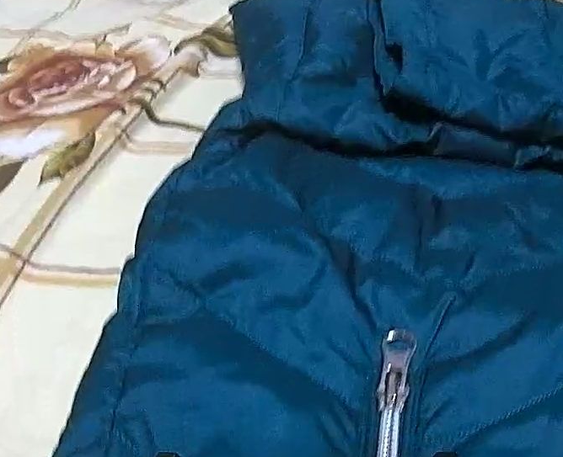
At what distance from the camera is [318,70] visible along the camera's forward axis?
24.4cm

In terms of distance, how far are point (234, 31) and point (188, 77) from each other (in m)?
0.053

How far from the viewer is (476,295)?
6.47 inches

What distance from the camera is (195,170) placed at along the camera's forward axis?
8.22 inches

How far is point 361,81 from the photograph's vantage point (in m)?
0.241

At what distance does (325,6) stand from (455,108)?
0.136m

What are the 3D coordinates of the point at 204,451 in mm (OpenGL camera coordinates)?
(-21, -58, -126)

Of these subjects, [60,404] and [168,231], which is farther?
[168,231]

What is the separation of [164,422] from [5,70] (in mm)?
380

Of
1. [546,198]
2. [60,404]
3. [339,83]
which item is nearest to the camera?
[60,404]

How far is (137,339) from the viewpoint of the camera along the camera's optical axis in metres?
0.153

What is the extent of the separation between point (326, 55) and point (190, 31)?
20.5 centimetres

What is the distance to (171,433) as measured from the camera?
0.129m

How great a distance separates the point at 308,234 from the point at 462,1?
0.622ft

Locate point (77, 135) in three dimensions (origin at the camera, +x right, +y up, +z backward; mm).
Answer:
(-121, 60, -293)

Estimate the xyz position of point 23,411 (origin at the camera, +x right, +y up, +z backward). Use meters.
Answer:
(-0.091, -0.059, -0.155)

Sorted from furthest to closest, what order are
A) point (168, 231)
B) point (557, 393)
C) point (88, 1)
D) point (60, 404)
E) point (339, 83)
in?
1. point (88, 1)
2. point (339, 83)
3. point (168, 231)
4. point (60, 404)
5. point (557, 393)

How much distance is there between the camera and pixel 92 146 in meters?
0.259

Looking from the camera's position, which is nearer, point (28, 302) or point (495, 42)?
point (28, 302)

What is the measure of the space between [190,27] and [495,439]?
15.63 inches

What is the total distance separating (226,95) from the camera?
0.321 m

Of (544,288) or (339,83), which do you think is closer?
(544,288)

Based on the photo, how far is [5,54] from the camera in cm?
41.0
